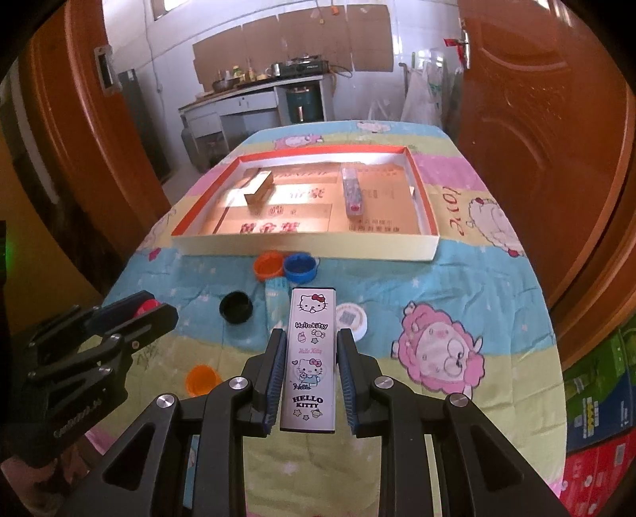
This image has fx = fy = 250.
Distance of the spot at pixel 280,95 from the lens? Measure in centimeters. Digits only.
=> 140.4
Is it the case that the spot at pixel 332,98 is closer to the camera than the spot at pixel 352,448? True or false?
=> false
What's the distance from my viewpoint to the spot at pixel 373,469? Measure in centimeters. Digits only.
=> 11.8
